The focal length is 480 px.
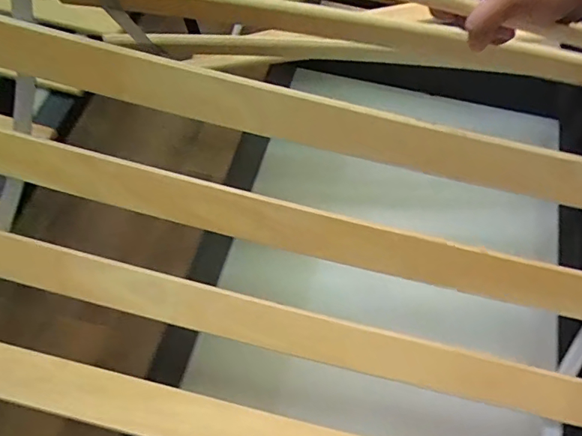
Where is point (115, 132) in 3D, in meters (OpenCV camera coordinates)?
(-0.321, -0.156, 0.896)

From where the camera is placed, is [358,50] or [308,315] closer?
[308,315]

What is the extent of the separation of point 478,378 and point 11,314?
73.5 cm

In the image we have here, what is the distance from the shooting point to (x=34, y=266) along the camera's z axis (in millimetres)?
504

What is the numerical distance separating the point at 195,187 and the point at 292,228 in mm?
104

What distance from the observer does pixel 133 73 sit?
42.6cm

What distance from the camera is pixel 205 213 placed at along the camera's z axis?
19.11 inches

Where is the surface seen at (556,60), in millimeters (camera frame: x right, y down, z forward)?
(291, -173, 508)

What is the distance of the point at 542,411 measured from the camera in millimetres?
491

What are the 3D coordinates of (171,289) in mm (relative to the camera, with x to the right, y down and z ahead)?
(-123, 74, 501)

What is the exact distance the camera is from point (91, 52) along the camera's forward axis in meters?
0.422

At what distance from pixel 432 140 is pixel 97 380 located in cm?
39.6

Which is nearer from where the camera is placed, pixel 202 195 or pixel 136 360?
pixel 202 195

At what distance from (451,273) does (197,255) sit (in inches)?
17.53

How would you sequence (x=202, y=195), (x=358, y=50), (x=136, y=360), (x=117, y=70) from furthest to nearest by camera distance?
(x=136, y=360)
(x=358, y=50)
(x=202, y=195)
(x=117, y=70)

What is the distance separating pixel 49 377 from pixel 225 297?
0.597ft

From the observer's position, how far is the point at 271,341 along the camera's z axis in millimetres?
500

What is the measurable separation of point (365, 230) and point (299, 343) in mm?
140

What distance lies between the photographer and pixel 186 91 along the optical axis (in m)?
0.428

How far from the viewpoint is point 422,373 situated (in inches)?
19.10

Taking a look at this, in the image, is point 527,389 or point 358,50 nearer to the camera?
point 527,389

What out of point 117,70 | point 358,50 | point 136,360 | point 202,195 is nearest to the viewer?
point 117,70

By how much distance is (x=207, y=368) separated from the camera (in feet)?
2.267
